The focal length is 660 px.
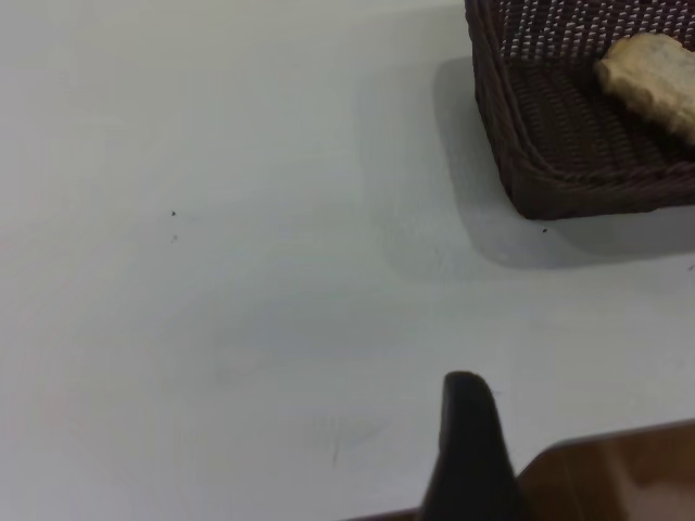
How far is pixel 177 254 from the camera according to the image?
47.7cm

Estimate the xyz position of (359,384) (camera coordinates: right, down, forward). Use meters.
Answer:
(0.003, 0.076, 0.433)

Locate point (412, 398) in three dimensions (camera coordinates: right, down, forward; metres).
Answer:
(0.037, 0.084, 0.430)

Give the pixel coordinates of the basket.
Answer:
[543, 141]

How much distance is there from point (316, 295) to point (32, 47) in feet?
1.107

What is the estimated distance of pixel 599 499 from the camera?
0.403 m

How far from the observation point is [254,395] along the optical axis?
0.429 m

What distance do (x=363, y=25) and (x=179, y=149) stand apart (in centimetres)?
20.0

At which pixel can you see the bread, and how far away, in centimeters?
(653,70), 50.2 centimeters

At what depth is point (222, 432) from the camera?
1.373ft

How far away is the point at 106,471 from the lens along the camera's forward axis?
40.7cm

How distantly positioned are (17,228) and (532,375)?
14.77 inches

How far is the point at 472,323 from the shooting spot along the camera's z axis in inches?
17.88

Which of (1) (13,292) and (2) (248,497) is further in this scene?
(1) (13,292)

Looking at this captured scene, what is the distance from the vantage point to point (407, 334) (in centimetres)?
45.0

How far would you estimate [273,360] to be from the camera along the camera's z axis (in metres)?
0.440

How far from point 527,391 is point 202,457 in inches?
8.26

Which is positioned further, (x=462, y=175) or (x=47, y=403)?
(x=462, y=175)

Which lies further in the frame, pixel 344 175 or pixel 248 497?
pixel 344 175
